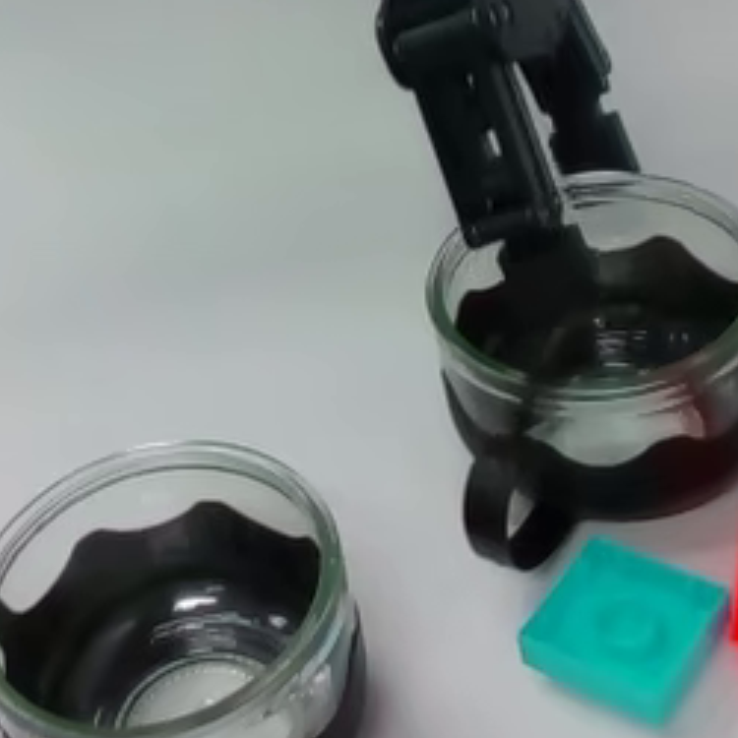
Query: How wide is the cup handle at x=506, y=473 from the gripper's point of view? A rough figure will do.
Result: Close to 20 mm.
